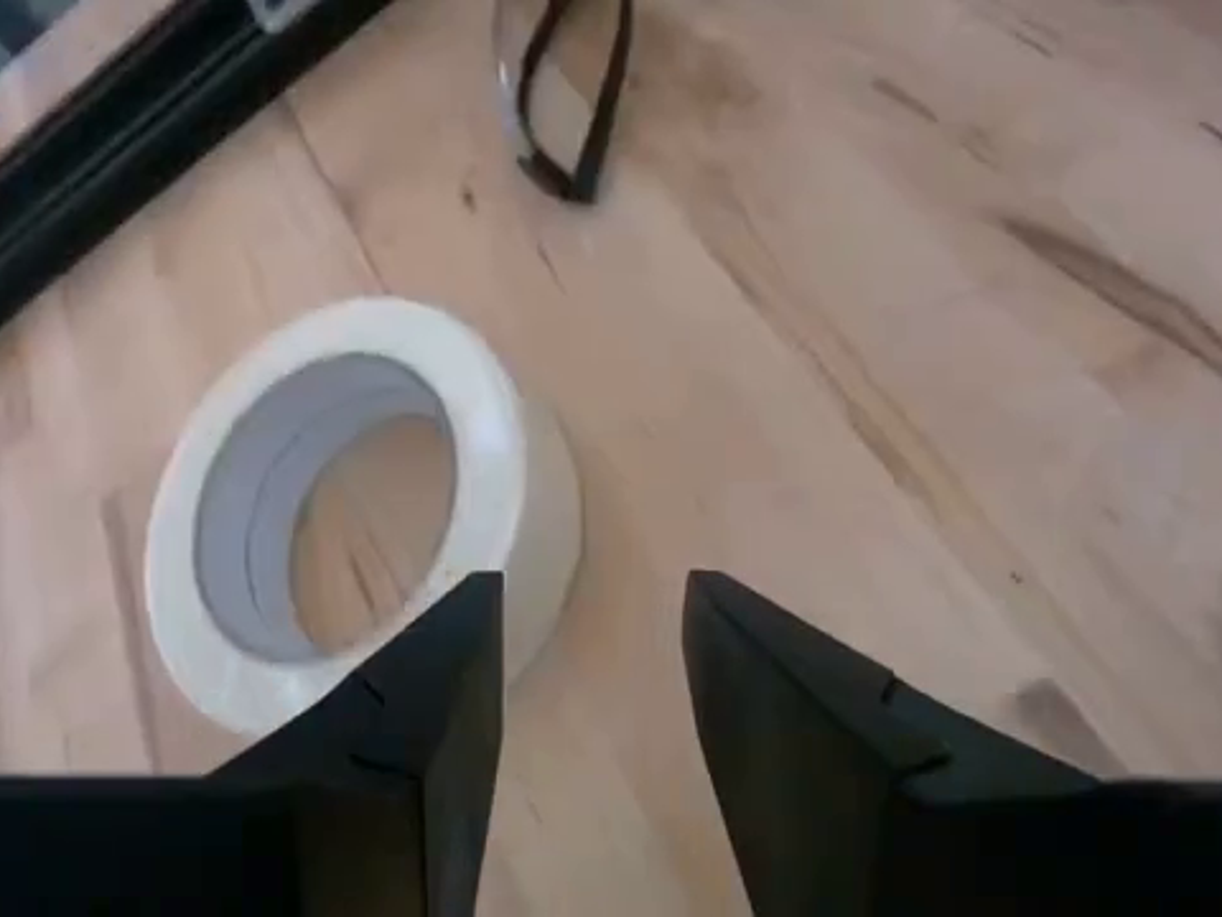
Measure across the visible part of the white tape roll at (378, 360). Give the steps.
Actual size ≈ 11.6 cm
Edges: (147, 555), (569, 456)
Size in the image = sqrt((569 - 147)^2 + (555 - 456)^2) = 433 px
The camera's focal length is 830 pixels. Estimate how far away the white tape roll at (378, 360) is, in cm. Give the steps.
Depth = focal length * actual size / size in the image = 830 * 11.6 / 433 = 22.2 cm
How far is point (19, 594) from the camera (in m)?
0.296
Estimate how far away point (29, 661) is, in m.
0.281
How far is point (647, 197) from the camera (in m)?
0.242
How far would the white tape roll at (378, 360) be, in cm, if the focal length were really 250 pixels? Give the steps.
Depth = focal length * actual size / size in the image = 250 * 11.6 / 433 = 6.7 cm
